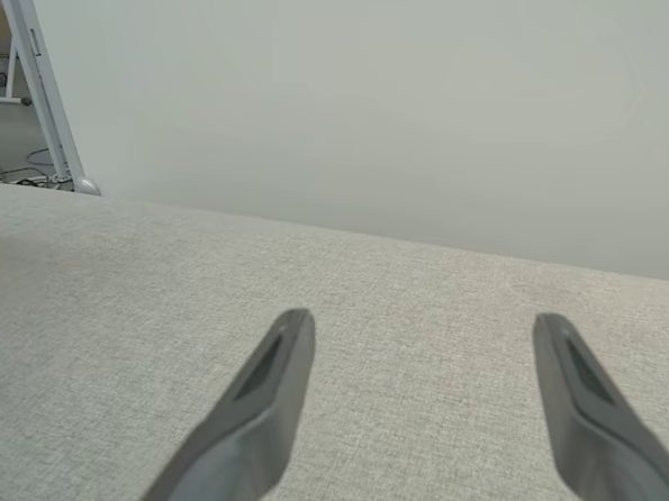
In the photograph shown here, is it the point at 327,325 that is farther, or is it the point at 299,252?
the point at 299,252

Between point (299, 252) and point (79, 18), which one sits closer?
point (299, 252)

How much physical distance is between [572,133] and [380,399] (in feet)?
1.27

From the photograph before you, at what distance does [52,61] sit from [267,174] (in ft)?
1.16

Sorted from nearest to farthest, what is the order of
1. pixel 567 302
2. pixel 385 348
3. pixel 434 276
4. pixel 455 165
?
pixel 385 348, pixel 567 302, pixel 434 276, pixel 455 165

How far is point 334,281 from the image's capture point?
1.206 feet

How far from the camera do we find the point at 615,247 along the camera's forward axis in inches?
21.88

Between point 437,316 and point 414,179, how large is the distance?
330mm

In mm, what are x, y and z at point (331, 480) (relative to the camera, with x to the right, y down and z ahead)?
(-1, 95, 225)

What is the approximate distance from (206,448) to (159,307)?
0.926ft

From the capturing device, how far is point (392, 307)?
0.34 m

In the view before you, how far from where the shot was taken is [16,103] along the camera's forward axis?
92.06 inches

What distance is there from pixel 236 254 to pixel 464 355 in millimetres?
190

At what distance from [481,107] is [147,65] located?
43.3 cm

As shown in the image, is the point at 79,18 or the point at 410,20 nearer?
the point at 410,20

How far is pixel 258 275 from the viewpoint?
37.8 centimetres

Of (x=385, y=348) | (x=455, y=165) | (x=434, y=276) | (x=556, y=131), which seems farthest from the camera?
(x=455, y=165)

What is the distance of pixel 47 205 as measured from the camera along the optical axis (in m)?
0.51

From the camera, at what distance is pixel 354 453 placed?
23.7 cm

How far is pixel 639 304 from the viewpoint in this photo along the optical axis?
0.34m

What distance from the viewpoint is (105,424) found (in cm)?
26.2

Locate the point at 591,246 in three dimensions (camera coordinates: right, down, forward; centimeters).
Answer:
(27.8, -0.4, 56.8)

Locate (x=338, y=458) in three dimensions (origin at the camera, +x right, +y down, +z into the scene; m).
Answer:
(0.002, 0.090, 0.234)
